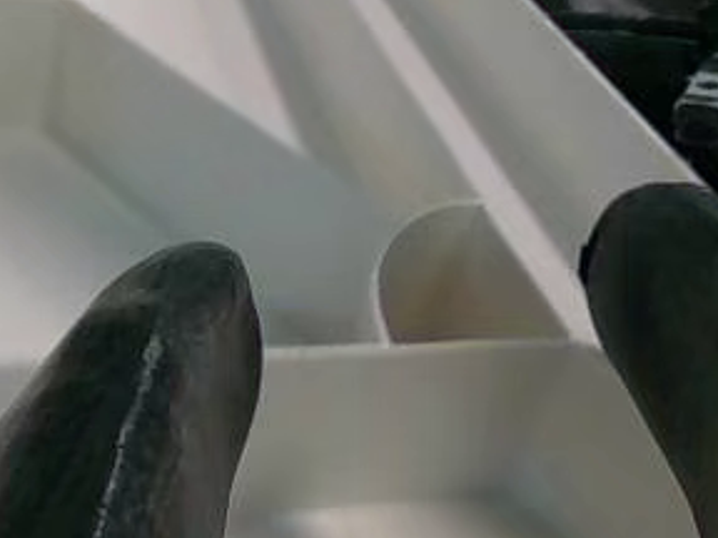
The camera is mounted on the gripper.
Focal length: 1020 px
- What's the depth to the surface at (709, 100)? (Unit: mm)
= 278
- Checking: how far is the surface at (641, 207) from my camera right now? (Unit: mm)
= 98
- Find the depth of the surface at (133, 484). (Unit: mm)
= 66
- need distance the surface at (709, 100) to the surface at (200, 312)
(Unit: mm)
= 230
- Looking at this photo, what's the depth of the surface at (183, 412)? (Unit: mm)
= 74
